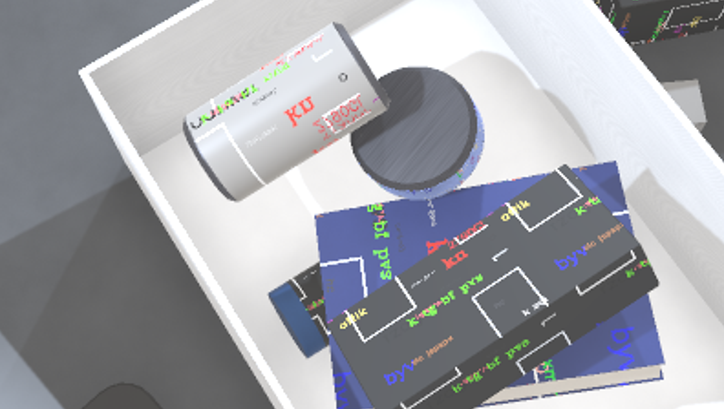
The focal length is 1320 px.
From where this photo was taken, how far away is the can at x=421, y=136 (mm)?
863 mm
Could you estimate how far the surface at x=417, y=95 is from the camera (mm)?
869 mm
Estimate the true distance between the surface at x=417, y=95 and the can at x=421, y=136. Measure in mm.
28 mm
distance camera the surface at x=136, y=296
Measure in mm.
964 mm
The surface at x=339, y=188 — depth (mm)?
985 mm
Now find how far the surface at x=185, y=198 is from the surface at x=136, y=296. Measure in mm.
82 mm
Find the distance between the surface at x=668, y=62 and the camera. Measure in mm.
1017 mm
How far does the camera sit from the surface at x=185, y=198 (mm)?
984 mm
